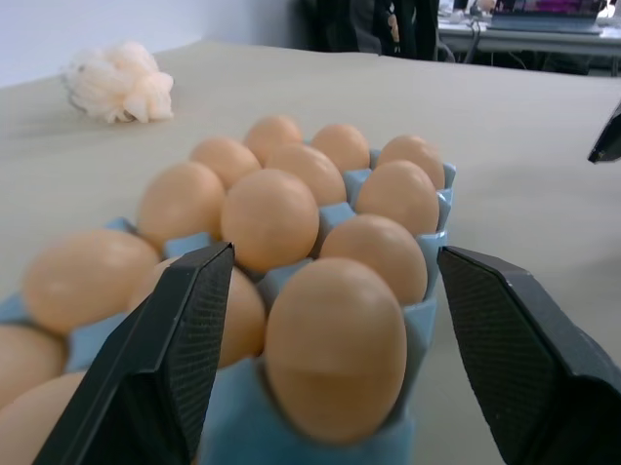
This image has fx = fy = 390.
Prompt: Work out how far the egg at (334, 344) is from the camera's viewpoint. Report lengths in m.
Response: 0.096 m

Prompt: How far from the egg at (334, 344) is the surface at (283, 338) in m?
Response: 0.014 m

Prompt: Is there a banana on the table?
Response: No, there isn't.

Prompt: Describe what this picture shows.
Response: A gripper with two black fingers is close to a blue tray of brown eggs on a pale table, with a fluffy cream-coloured puff behind.

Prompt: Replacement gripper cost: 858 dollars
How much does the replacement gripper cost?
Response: 858 dollars

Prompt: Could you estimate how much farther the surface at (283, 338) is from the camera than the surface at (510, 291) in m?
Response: 0.030 m

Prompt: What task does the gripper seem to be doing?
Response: It seems to be reaching to pick up an egg from a tray.

